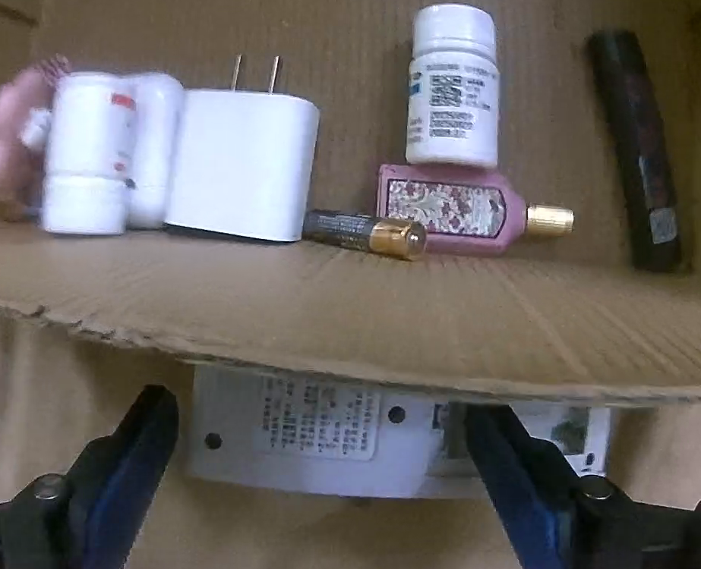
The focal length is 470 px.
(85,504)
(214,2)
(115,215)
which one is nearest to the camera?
(85,504)

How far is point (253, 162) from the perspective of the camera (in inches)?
4.67

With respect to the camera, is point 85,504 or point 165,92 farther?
point 165,92

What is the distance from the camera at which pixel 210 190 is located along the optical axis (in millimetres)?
121

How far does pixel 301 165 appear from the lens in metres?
0.119

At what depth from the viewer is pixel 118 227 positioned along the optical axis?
0.112 m

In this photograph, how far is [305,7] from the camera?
0.134 metres

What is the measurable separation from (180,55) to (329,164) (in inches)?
2.68

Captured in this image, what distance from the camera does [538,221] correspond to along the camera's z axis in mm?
123

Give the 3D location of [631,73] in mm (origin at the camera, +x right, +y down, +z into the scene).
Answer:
(89, -65, 117)

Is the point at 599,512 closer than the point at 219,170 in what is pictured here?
Yes

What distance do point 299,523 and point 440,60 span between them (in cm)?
14.0

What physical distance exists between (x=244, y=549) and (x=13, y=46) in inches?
8.10

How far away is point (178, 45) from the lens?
141 mm

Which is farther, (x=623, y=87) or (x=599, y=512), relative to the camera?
(x=623, y=87)

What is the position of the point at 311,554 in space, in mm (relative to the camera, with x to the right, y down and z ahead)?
(-12, 87, 133)

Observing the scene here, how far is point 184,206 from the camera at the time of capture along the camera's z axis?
121 mm

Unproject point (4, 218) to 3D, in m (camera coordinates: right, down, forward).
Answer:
(-0.131, -0.025, 0.141)

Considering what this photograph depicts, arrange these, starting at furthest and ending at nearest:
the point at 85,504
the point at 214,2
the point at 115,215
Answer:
the point at 214,2 → the point at 115,215 → the point at 85,504

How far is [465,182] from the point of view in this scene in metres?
0.118

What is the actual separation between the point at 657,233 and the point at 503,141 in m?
0.056

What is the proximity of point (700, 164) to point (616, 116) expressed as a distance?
0.038m

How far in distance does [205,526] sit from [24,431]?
0.083 meters
